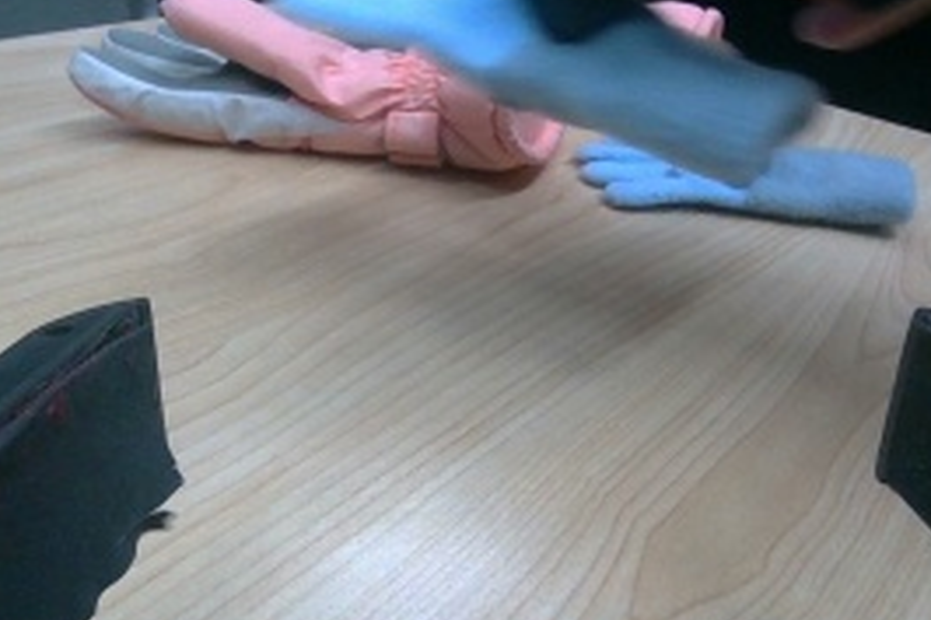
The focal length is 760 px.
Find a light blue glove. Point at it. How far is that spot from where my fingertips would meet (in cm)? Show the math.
Where the fingertips would meet: at (516, 359), depth ≈ 11.4 cm
Light blue glove: at (831, 187), depth ≈ 30.2 cm
Ahead = object depth - fingertip depth = 30.2 - 11.4 = 18.8 cm
Right of the fingertips ≈ 14.2 cm
Down from the fingertips ≈ -5.6 cm
Straight-line distance = sqrt(ahead^2 + right^2 + down^2) = sqrt(18.8^2 + 14.2^2 + (-5.6)^2) = 24.2 cm
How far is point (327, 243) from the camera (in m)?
0.27
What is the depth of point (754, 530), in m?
0.17
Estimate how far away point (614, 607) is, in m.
0.15
